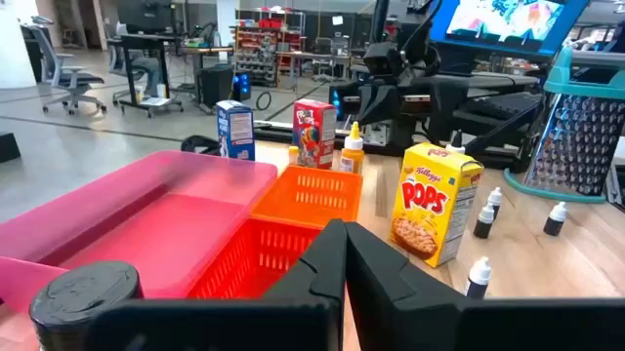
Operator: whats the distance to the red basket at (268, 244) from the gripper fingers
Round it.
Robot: 0.23 metres
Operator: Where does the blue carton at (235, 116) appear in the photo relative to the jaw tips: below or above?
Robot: above
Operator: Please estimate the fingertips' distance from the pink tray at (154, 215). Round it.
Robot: 0.38 metres
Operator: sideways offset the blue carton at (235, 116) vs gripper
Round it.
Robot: 0.14 metres left
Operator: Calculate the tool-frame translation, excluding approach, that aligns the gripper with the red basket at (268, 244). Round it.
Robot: 0.06 metres left / 0.12 metres down
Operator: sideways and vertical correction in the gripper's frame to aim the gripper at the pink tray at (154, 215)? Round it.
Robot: 0.22 metres left / 0.13 metres down
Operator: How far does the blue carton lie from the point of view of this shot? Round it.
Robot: 0.49 metres
